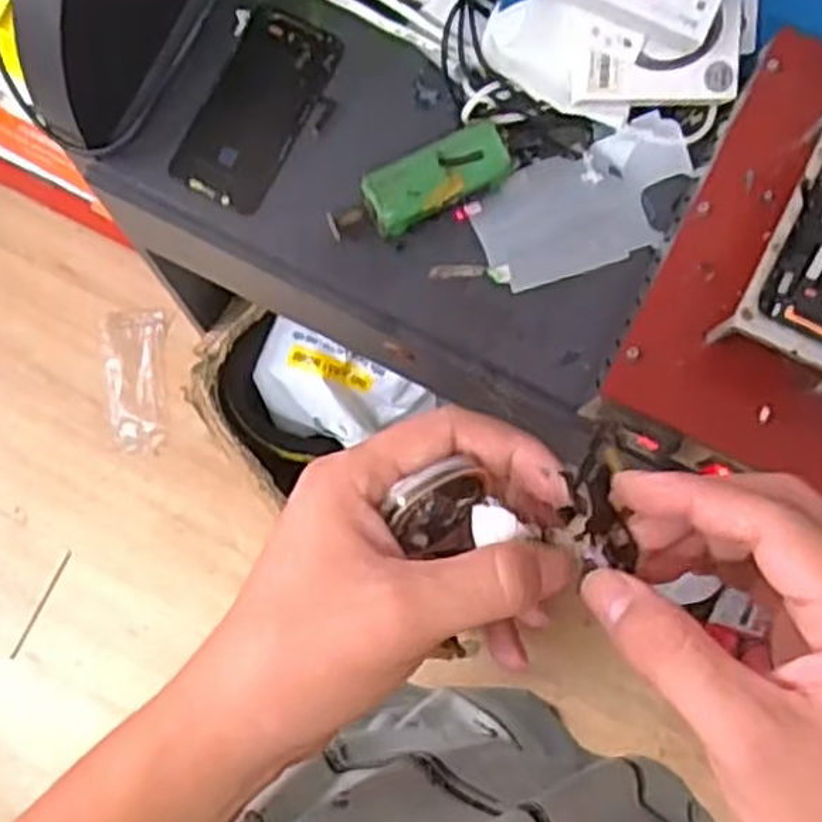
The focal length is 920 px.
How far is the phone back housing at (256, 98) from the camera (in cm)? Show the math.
Endpoints: (310, 24), (214, 204)
Actual span: about 14.6 cm
Span in pixels = sqrt((310 - 214)^2 + (204 - 24)^2) = 204 px
Distance from the camera = focal length * actual span / span in pixels = 920 * 14.6 / 204 = 65.8 cm
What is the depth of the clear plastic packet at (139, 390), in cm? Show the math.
Endpoints: (134, 310), (134, 452)
Actual span: about 22.7 cm
Span in pixels = 452 - 310 = 142 px
Distance from the camera = focal length * actual span / span in pixels = 920 * 22.7 / 142 = 147.1 cm
